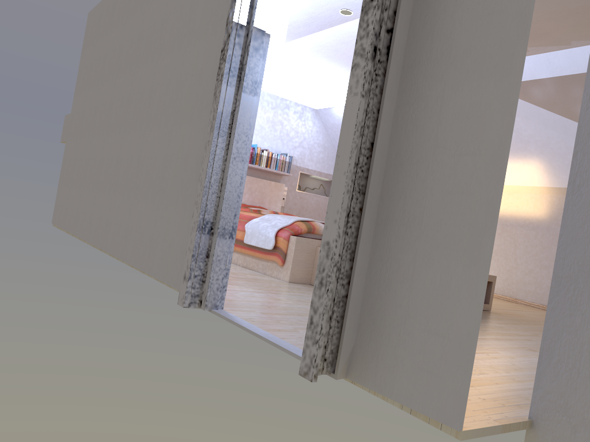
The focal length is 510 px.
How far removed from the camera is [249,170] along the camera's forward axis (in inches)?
280

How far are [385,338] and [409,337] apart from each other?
9cm

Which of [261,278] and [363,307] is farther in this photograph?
[261,278]

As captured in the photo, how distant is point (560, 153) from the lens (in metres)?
5.17

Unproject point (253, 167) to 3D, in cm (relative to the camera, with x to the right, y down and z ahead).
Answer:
(-57, -73, 699)

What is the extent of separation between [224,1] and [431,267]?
2077mm

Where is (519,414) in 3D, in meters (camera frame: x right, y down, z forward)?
(0.68, 0.58, 1.54)

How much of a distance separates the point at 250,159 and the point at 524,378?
5266 mm

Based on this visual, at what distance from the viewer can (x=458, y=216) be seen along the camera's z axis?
1.40 metres

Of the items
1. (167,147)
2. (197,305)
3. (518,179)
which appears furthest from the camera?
(518,179)

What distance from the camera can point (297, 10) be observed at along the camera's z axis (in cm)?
467

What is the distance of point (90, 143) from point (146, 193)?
5.81 ft

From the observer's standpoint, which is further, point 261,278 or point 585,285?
point 261,278

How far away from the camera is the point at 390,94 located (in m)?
1.63

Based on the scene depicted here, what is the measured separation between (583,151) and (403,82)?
0.57m

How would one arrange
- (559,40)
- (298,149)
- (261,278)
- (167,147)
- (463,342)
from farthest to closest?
(298,149), (559,40), (261,278), (167,147), (463,342)

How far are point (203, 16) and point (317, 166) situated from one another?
4840 millimetres

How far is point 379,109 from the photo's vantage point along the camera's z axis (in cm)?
163

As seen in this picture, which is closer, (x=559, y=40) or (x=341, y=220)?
(x=341, y=220)

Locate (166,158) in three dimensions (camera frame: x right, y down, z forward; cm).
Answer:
(-80, -39, 319)

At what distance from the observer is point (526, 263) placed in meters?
5.65

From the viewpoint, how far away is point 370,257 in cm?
164

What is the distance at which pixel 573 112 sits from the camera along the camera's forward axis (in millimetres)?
4813
